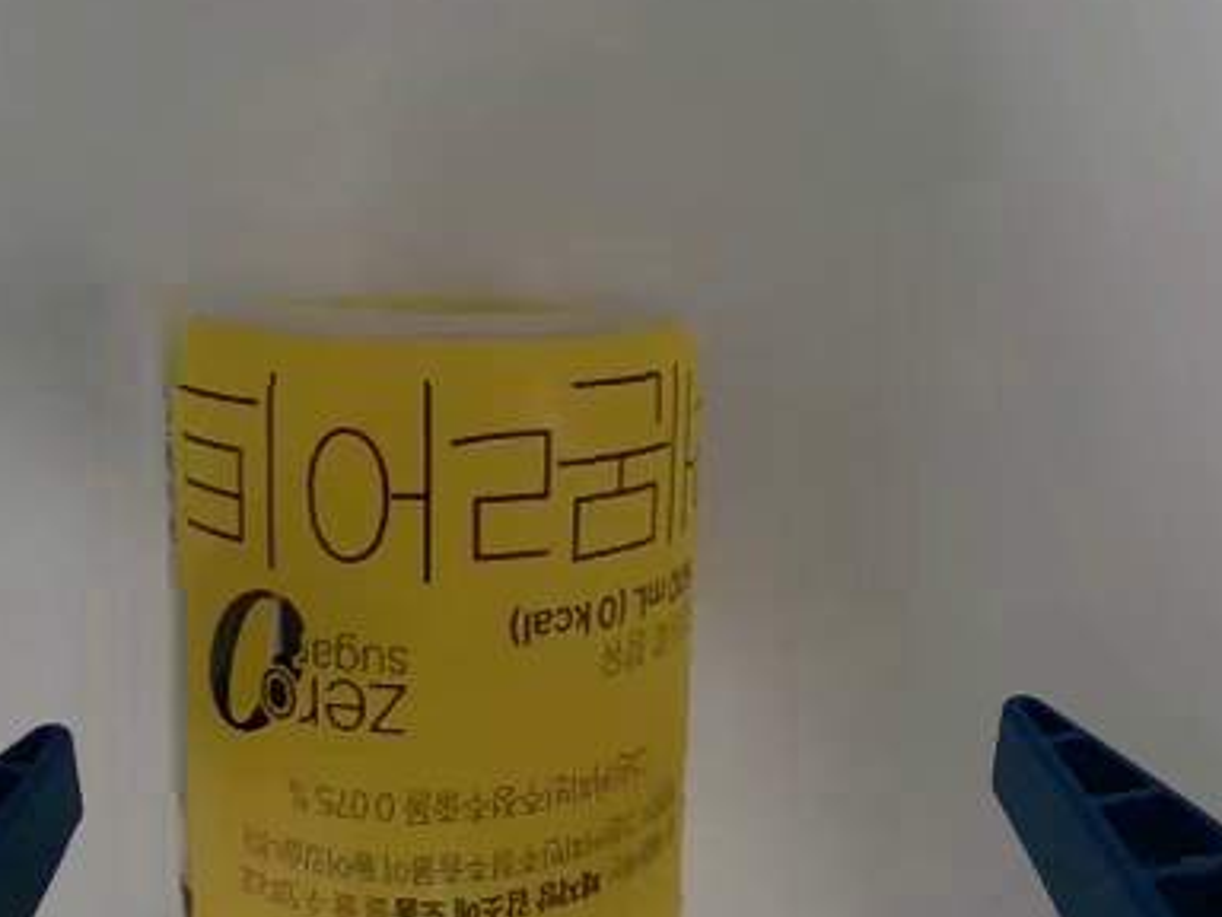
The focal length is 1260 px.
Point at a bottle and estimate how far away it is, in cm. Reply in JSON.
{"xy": [434, 864], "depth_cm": 12.8}
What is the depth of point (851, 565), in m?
0.185
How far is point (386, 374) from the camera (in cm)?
12.1
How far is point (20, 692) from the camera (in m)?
0.195
